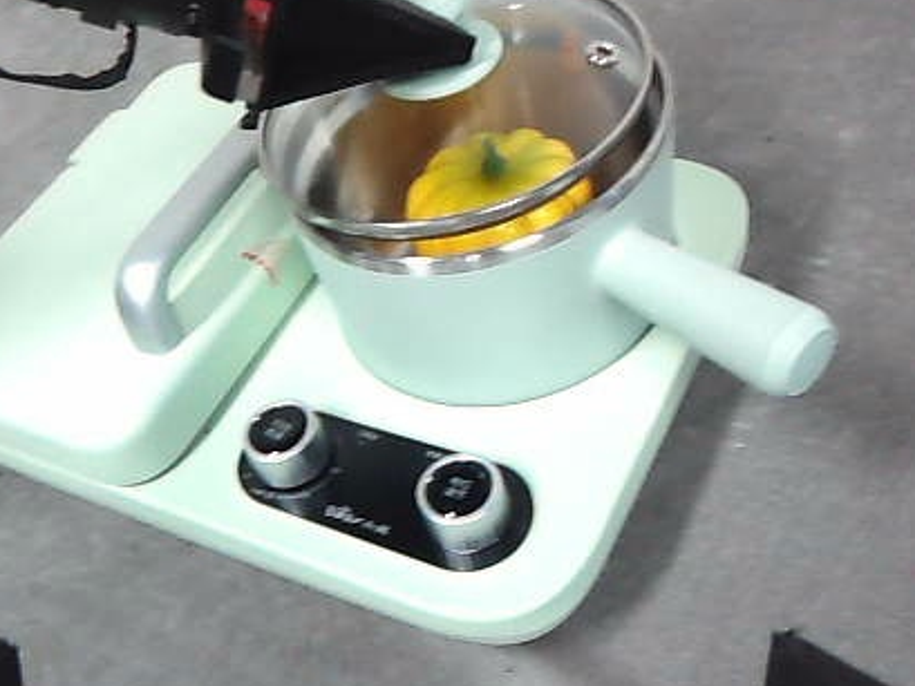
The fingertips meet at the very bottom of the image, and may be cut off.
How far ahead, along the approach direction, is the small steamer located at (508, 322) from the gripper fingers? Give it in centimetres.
Roughly 26.5 centimetres ahead of the tips.
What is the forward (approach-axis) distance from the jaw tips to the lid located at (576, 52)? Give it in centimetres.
Roughly 32.2 centimetres.
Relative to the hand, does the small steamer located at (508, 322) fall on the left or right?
Looks like right.
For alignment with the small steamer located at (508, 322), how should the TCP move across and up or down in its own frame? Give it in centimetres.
It's 4.4 centimetres to the right and 2.8 centimetres down in the gripper's frame.
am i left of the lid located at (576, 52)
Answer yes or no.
yes
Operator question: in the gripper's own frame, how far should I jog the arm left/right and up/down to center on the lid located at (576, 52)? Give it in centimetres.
Aligning the claw with the lid located at (576, 52) in the gripper frame takes 7.3 centimetres to the right and 6.6 centimetres up.
